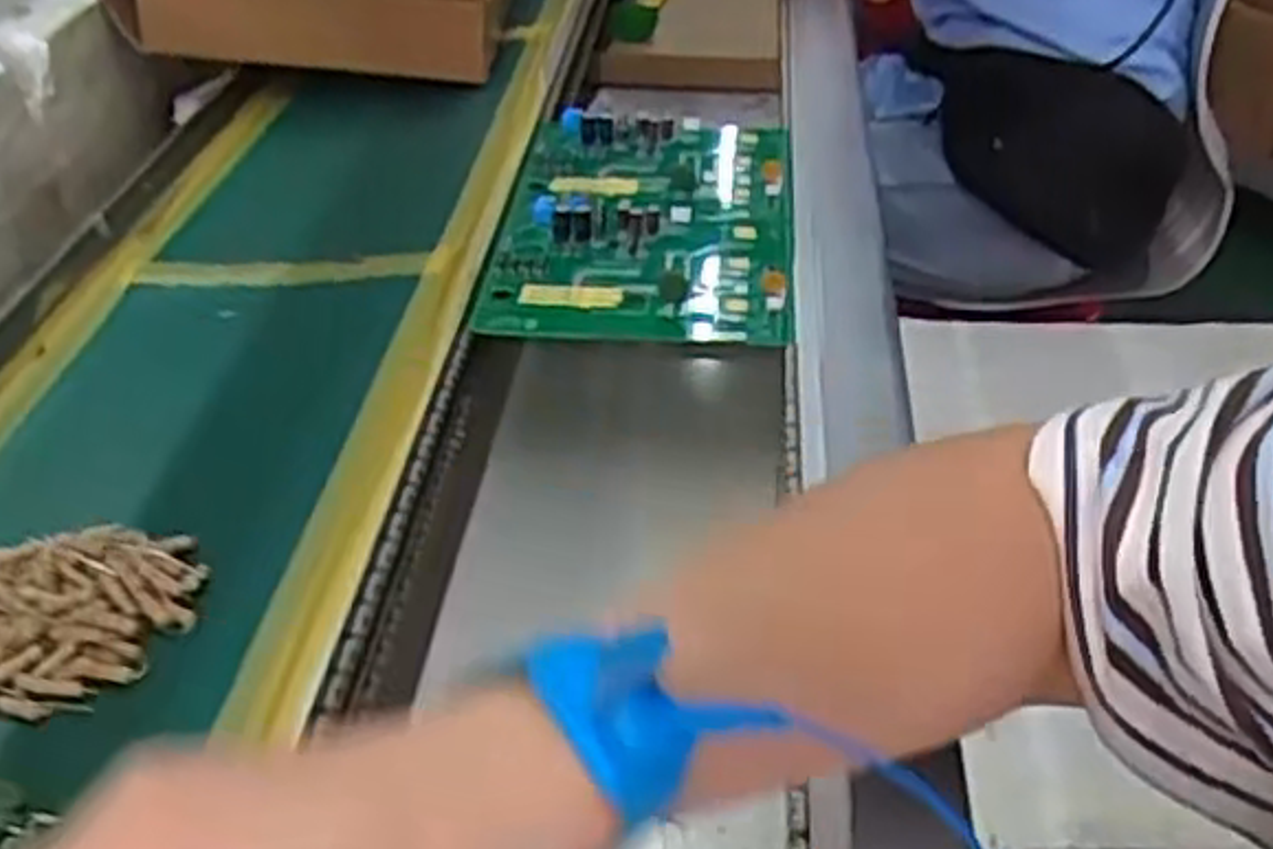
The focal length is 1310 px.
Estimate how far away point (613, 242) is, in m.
0.713
